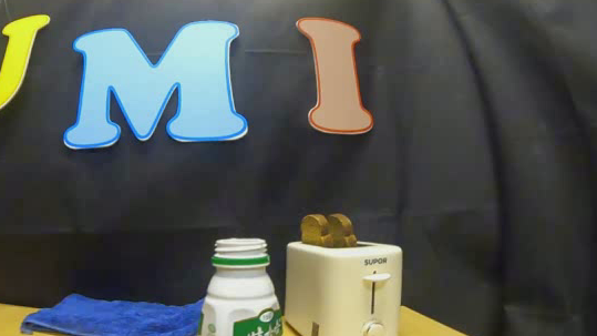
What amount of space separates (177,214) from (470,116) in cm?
67.0

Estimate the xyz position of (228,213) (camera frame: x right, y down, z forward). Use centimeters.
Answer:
(-12.7, 9.4, 63.2)

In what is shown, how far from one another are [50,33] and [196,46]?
1.137 feet

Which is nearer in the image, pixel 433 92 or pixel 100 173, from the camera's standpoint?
pixel 100 173

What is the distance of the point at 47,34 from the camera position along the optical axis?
1.970ft

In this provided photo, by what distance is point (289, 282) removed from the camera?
0.57 meters

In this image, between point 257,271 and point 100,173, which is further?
point 100,173

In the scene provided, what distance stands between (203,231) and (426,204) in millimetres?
471

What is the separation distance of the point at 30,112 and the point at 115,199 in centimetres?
28.6

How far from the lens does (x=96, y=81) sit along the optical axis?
60.1 cm

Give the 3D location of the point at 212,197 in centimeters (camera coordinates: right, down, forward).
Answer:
(-15.7, 6.1, 62.7)

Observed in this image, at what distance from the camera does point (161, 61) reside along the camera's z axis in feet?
2.11

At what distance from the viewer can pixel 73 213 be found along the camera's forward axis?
0.56m

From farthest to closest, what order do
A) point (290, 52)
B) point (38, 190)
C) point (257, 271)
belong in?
point (290, 52) → point (38, 190) → point (257, 271)

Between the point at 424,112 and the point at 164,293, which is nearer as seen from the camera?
the point at 164,293

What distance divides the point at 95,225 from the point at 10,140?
28.3cm

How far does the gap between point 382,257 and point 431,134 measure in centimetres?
42.7

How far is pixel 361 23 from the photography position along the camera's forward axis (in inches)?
31.70

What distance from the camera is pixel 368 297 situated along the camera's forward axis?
1.415 feet

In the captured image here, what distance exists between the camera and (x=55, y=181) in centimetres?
55.4

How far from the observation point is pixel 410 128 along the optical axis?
0.79 meters

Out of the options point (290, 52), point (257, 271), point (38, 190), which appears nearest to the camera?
point (257, 271)

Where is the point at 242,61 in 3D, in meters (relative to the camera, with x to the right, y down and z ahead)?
(-0.104, -0.250, 0.694)
